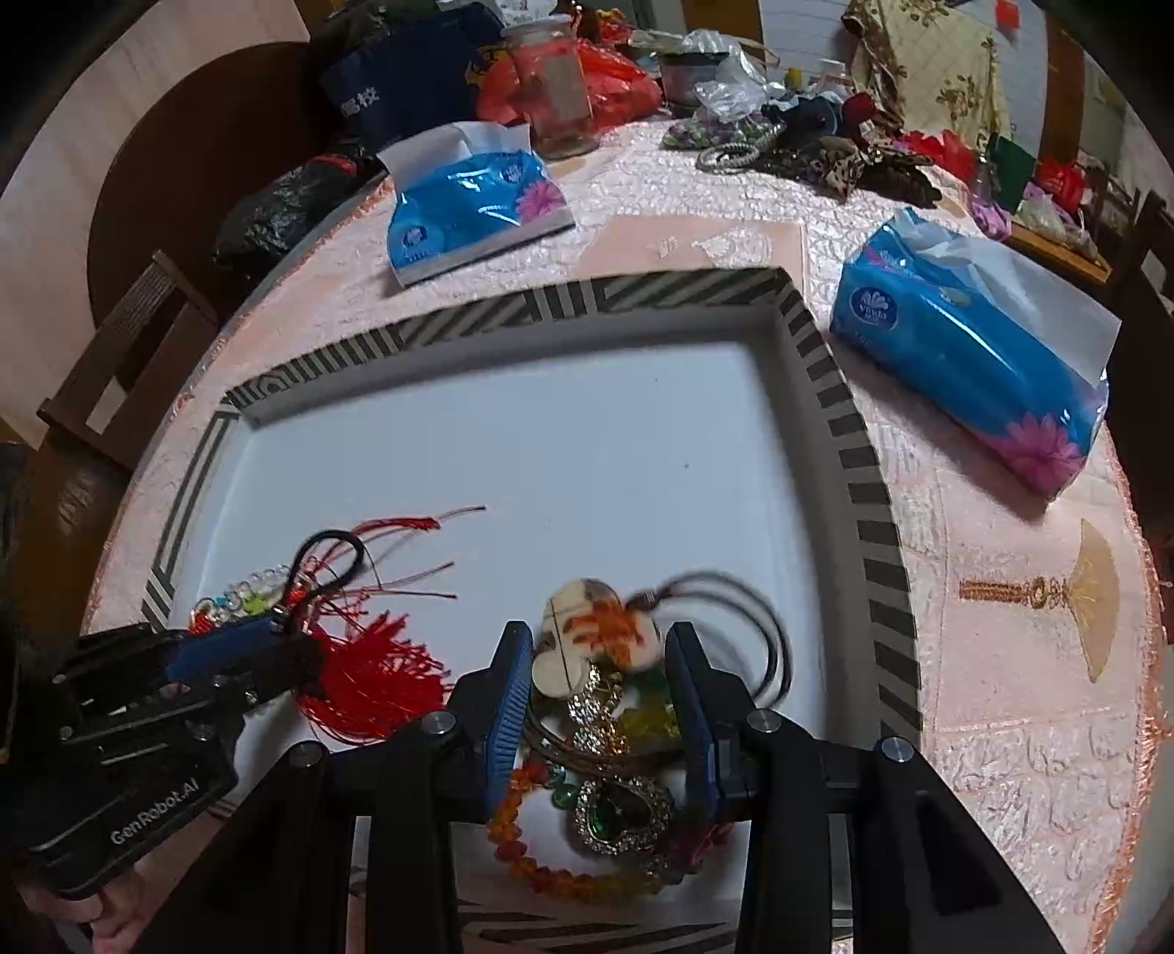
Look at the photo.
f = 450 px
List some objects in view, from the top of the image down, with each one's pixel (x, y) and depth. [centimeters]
- blue tissue pack: [482, 205]; 24.7 cm
- black plastic bag: [254, 237]; 48.0 cm
- white shallow box: [630, 433]; 17.3 cm
- red tassel: [374, 682]; 14.4 cm
- green gemstone pendant: [599, 827]; 10.1 cm

